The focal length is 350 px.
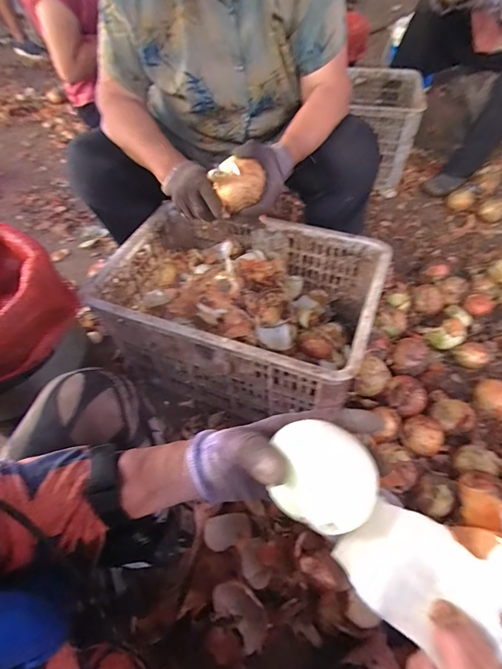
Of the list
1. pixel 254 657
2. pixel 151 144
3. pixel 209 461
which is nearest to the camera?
pixel 209 461

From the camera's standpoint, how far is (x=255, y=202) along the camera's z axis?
1.939ft

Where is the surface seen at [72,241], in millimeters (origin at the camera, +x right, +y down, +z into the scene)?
(-605, -314, 1191)

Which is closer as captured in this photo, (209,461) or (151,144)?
(209,461)

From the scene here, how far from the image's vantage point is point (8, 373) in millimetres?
551

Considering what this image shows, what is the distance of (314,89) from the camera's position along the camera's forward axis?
0.679m

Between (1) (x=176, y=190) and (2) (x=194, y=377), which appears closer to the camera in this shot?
(1) (x=176, y=190)

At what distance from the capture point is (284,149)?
2.037 feet

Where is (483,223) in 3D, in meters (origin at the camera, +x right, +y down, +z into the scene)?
(0.771, -0.367, 1.137)

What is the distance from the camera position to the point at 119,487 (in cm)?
30.0

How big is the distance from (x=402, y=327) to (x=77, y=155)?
0.802 metres

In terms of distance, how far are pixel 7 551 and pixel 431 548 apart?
31.8 cm

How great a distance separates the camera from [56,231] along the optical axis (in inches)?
47.75

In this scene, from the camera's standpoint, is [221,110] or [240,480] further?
[221,110]

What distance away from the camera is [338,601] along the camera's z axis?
56.1 cm

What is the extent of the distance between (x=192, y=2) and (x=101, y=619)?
34.73 inches

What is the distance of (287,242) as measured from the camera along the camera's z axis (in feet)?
2.606

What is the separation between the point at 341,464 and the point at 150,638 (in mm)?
549

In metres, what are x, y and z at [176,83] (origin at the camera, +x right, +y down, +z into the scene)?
(-0.137, -0.465, 0.648)

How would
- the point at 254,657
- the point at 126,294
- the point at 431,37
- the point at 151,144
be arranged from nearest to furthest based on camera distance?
the point at 254,657, the point at 151,144, the point at 126,294, the point at 431,37

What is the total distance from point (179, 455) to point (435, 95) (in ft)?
7.445

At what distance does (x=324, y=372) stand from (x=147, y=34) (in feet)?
2.129

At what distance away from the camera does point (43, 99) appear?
177.9cm
